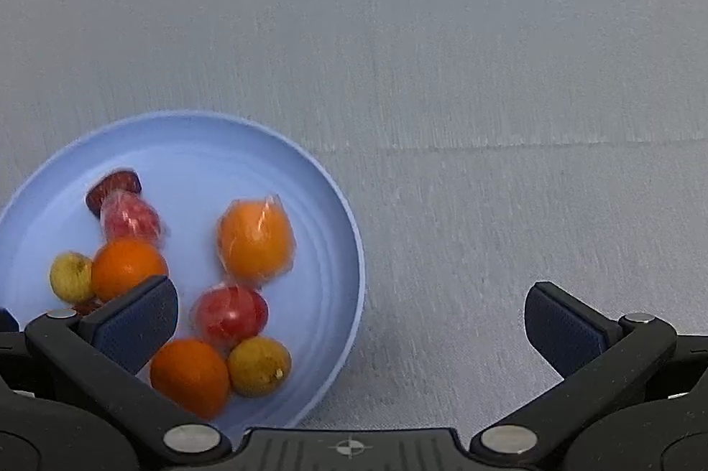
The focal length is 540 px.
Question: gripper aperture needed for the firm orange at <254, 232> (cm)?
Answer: 3.6 centimetres

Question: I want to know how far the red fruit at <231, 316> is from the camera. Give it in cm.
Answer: The depth is 22.5 centimetres.

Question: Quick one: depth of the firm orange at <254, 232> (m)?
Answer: Somewhere near 0.244 metres.

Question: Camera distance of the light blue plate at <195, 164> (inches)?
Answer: 11.8 inches.

